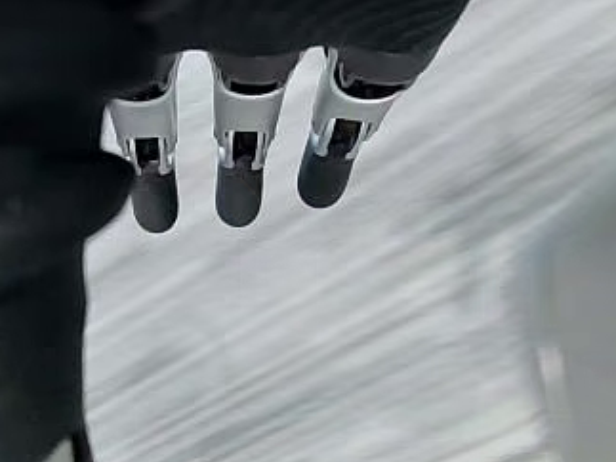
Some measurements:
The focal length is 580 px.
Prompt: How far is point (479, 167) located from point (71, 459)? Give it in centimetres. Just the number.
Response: 54

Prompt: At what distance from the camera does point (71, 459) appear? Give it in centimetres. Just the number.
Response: 6

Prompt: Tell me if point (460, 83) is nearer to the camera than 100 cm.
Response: Yes

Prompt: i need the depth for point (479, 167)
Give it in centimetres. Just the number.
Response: 57

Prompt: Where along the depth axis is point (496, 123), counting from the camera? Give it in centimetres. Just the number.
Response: 57

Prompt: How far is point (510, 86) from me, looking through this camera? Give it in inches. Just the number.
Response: 22

